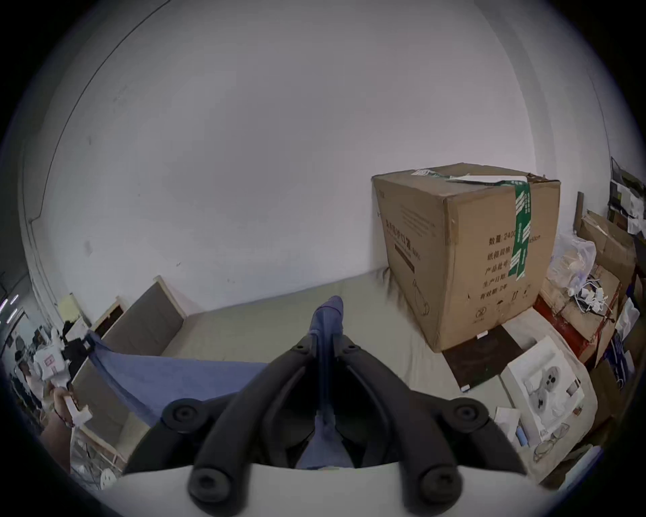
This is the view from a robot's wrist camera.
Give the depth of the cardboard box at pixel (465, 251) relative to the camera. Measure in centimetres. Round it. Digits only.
35
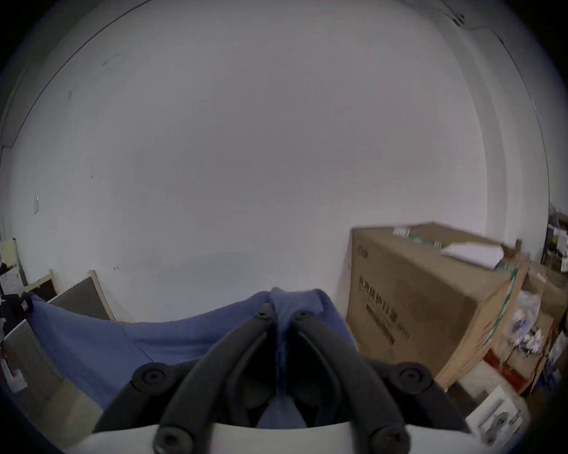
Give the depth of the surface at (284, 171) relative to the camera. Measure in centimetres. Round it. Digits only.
69
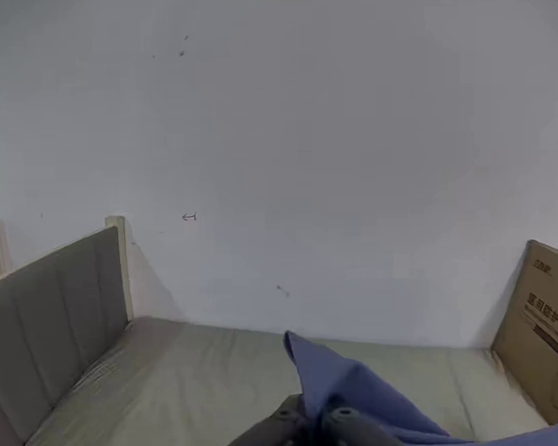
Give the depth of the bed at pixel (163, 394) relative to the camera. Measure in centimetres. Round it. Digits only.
63
